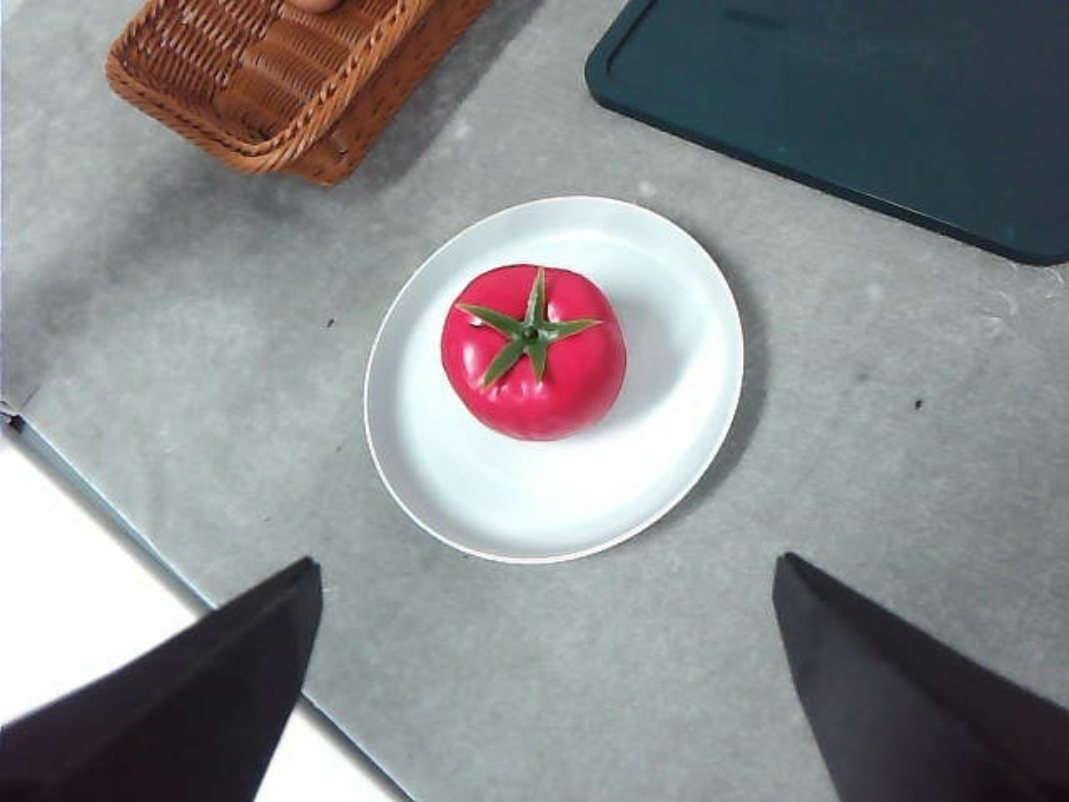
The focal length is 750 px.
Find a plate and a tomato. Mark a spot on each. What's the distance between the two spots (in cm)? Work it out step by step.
Plate: pixel (506, 500), depth ≈ 35.2 cm
Tomato: pixel (531, 341), depth ≈ 30.9 cm
Difference in the image plane ≈ 7.2 cm
Depth difference = 35.2 - 30.9 = 4.3 cm
Total distance = √(difference in the image plane² + depth difference²) = √(7.2² + 4.3²) = 8.4 cm
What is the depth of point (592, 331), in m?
0.312
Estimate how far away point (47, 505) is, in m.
0.440
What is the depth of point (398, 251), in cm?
42.9
